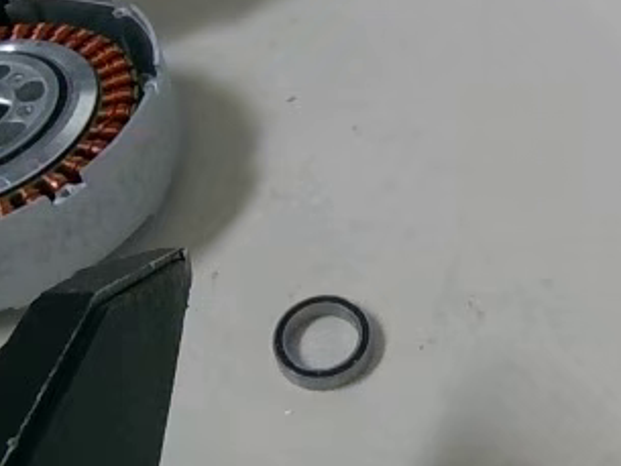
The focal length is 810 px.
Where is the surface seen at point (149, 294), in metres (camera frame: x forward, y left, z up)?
(0.089, 0.017, -0.007)

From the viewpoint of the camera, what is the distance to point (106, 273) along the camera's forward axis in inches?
3.57

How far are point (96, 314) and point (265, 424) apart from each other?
0.285 ft

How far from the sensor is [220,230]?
0.628 ft

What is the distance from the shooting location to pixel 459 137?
0.204m

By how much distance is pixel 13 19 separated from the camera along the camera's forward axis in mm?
223

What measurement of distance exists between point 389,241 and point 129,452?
10.9 centimetres

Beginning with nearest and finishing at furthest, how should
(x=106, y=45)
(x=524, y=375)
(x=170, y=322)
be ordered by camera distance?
(x=170, y=322) < (x=524, y=375) < (x=106, y=45)

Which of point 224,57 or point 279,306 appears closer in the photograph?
point 279,306

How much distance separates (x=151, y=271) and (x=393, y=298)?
0.088m

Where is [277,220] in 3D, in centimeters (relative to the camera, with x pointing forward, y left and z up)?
(19.1, 0.7, 0.3)

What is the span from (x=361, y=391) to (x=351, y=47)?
0.112m

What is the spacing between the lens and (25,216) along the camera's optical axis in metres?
0.165

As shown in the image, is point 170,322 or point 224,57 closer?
point 170,322

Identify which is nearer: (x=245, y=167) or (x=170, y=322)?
(x=170, y=322)

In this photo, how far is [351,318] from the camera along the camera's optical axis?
0.549 feet

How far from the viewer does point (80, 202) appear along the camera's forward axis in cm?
17.1

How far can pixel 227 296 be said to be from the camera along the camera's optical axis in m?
0.180

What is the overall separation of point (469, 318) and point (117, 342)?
0.101 m

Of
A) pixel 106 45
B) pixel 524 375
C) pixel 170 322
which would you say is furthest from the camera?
pixel 106 45

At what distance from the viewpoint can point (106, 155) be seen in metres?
0.171

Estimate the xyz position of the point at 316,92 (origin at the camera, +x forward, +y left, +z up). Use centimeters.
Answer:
(22.0, -0.2, 3.9)
